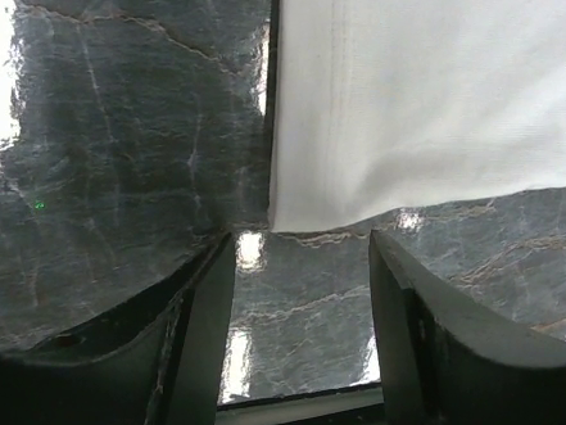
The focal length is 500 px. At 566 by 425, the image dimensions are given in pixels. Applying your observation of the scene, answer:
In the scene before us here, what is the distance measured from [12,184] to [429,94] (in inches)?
4.68

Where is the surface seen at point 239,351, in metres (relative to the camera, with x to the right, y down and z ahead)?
(-0.014, 0.046, 0.171)

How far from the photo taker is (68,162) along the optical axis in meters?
0.13

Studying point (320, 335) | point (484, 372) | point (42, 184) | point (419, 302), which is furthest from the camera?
point (320, 335)

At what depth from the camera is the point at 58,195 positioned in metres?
0.13

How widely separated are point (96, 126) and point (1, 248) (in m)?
0.04

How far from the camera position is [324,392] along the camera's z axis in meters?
0.19

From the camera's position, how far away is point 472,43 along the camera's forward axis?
14.9 cm

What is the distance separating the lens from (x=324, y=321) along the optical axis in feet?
0.58

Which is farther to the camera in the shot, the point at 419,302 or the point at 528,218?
the point at 528,218

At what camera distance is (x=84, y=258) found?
0.463 feet

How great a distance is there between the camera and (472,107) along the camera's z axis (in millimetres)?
158

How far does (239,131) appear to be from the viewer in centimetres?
14.0

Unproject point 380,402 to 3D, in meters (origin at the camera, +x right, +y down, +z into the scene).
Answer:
(0.040, 0.077, 0.208)

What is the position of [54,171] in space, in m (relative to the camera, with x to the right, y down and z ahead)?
(-0.058, -0.011, 0.129)

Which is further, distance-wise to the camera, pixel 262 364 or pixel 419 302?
pixel 262 364

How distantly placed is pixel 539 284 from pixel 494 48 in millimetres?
107

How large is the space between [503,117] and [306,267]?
0.272ft

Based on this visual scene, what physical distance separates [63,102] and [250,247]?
0.07m

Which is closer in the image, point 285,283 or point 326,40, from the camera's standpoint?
point 326,40

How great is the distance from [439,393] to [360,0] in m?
0.10

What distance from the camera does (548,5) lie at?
151 millimetres

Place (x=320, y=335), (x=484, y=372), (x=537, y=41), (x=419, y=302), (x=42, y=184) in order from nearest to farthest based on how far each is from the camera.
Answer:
1. (x=484, y=372)
2. (x=419, y=302)
3. (x=42, y=184)
4. (x=537, y=41)
5. (x=320, y=335)
